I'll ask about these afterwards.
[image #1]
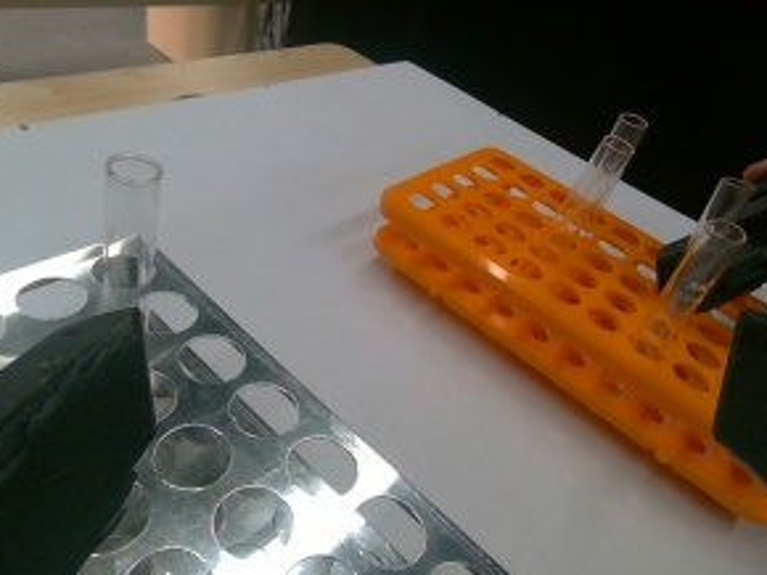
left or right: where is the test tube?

left

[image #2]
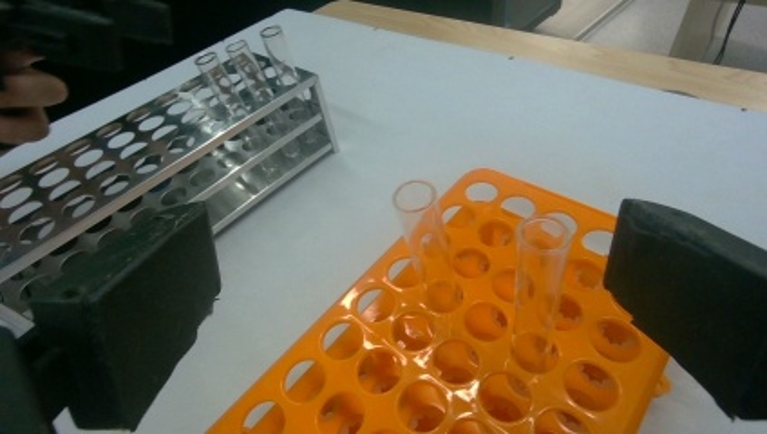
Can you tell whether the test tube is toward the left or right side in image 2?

right

